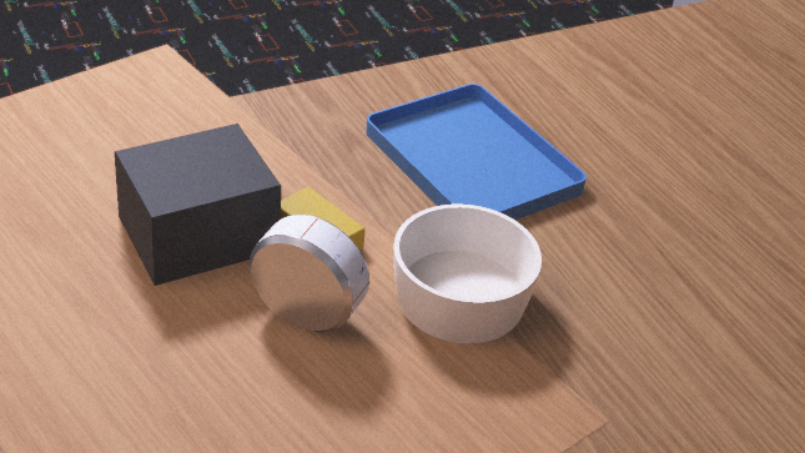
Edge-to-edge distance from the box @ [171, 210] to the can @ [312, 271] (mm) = 31 millimeters
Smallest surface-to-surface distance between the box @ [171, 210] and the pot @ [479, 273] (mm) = 92 millimeters
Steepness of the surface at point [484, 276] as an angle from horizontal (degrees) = 0 deg
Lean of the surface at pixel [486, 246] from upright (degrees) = 9 deg
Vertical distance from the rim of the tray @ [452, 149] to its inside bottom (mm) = 14 millimeters
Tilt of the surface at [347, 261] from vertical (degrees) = 42 deg
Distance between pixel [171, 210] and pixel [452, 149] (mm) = 298 millimeters
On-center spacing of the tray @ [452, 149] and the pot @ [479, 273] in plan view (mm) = 178 millimeters
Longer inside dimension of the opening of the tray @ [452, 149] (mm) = 163 millimeters
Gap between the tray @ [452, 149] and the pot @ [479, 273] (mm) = 26 millimeters
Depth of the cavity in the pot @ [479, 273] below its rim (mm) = 40 millimeters
